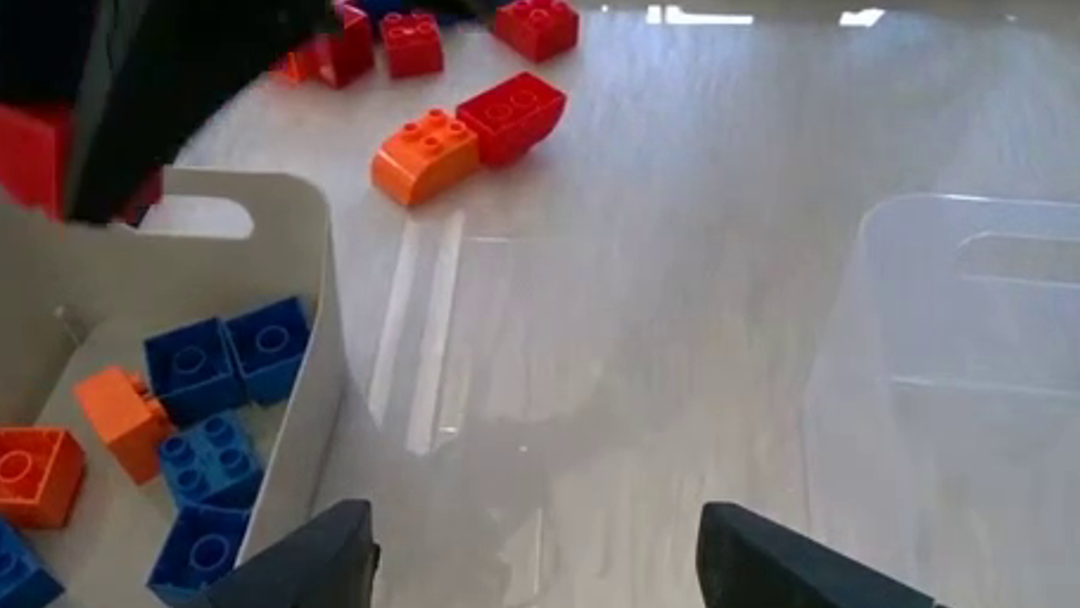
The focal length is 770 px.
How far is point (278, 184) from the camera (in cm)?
27.3
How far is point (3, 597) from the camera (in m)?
0.253
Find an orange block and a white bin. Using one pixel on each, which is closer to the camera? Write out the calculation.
Orange block: at (426, 162), depth ≈ 36.9 cm
White bin: at (36, 300), depth ≈ 31.2 cm
Comparison: 31.2 < 36.9
Closer to the camera: white bin
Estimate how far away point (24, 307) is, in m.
0.307
